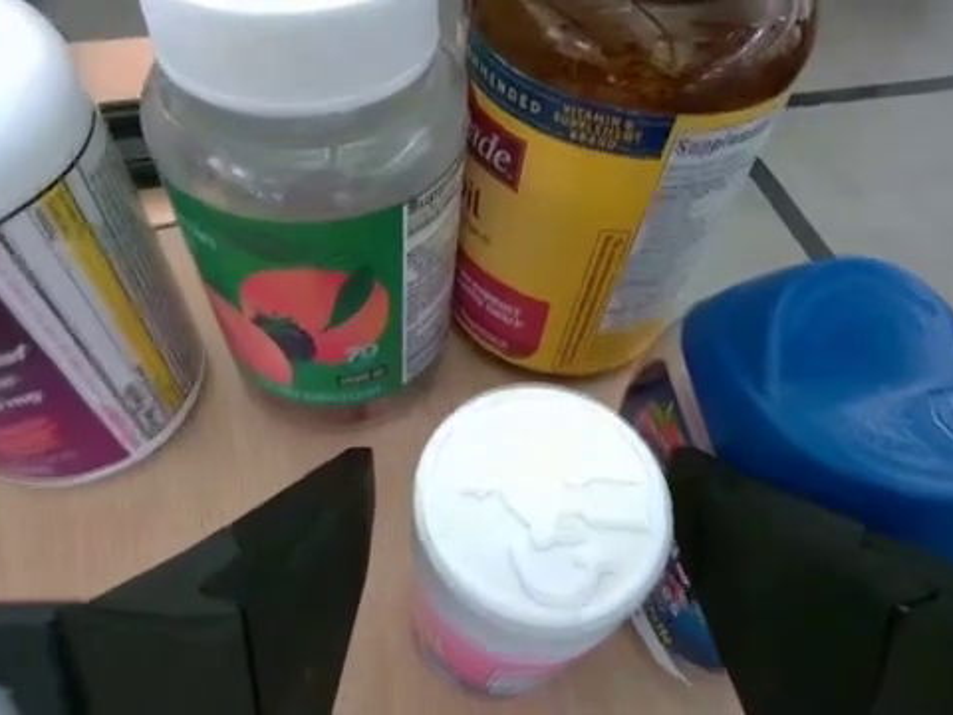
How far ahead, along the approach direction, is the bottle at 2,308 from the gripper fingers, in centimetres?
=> Around 1.1 cm
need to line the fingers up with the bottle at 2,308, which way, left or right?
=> Left
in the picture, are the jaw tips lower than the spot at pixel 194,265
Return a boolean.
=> True
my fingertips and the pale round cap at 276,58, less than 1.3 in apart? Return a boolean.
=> False
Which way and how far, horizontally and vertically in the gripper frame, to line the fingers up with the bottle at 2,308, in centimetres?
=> Left 9.0 cm and up 2.5 cm
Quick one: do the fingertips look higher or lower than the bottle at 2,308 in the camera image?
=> Lower
